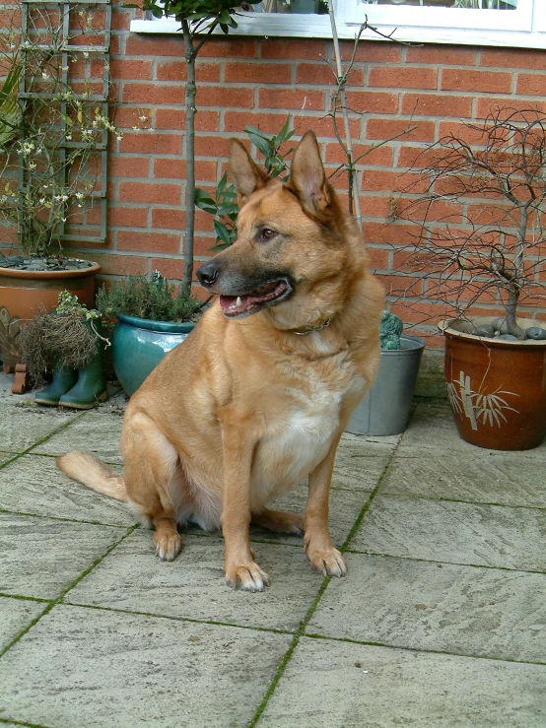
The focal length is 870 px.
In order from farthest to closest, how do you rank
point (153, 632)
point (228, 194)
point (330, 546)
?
point (228, 194), point (330, 546), point (153, 632)

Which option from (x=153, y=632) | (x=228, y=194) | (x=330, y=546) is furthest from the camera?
(x=228, y=194)

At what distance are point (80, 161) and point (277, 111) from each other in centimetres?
133

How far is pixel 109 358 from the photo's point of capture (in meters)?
5.84

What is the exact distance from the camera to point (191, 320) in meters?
5.34

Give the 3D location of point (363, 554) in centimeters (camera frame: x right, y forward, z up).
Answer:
(37, 361, -78)

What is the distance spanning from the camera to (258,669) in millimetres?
2686

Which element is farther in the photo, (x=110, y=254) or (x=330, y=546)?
(x=110, y=254)

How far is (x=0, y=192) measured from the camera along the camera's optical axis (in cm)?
583

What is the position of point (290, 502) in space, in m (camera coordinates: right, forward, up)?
(0.08, 4.17, -0.66)

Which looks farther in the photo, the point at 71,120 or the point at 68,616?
the point at 71,120

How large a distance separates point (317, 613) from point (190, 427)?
3.02 feet

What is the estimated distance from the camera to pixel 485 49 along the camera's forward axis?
5250 mm

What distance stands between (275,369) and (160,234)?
2792 mm

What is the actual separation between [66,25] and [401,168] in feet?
7.59

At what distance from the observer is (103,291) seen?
5.43m

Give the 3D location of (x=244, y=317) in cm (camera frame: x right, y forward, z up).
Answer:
(-10, 317, 17)

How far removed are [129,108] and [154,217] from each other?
0.70 metres

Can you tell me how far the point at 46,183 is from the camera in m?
5.71

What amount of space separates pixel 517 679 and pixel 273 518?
1.37 meters

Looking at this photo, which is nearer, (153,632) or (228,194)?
(153,632)

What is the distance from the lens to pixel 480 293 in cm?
470

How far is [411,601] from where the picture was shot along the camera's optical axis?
319 centimetres
